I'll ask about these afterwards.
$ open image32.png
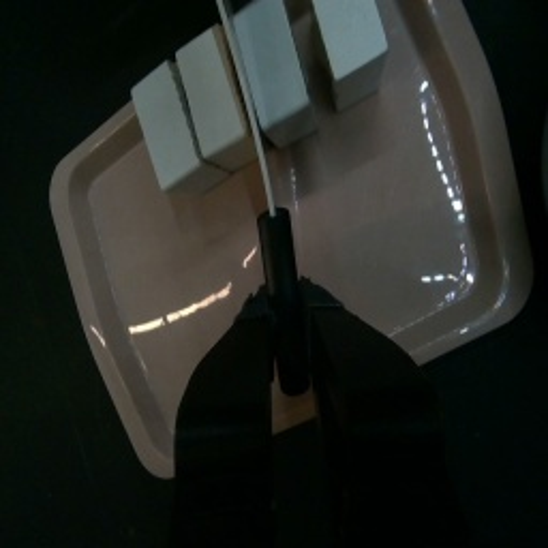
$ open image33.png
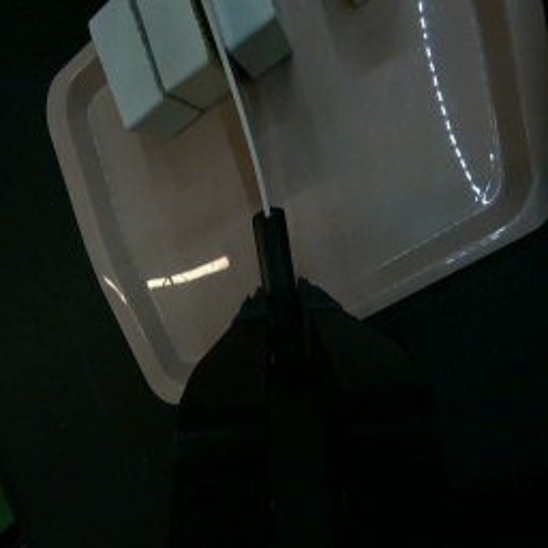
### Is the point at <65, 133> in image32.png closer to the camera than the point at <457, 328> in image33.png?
no

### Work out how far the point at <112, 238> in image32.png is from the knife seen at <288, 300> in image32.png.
0.136m

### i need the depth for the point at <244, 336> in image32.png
0.101m

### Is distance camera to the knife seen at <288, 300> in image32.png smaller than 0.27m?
yes

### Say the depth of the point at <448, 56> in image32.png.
0.156m

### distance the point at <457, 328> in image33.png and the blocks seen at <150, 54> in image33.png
0.173m

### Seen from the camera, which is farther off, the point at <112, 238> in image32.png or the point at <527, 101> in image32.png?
the point at <112, 238> in image32.png

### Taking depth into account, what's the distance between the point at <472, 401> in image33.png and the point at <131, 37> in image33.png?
0.206m

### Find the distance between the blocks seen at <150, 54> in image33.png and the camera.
0.141m

